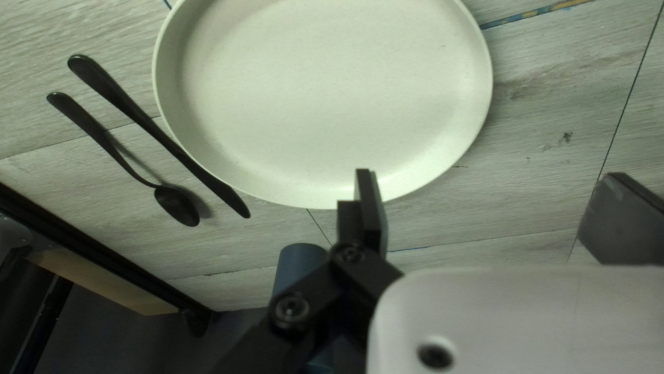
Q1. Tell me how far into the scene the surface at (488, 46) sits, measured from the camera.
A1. The depth is 26.7 centimetres.

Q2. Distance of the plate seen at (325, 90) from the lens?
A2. Roughly 29.8 centimetres.

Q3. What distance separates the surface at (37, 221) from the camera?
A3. Close to 45.4 centimetres.

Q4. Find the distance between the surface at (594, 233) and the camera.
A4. I'd say 14.3 centimetres.

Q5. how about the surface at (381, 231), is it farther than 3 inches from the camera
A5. Yep

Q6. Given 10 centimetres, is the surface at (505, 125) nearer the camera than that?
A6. Nope

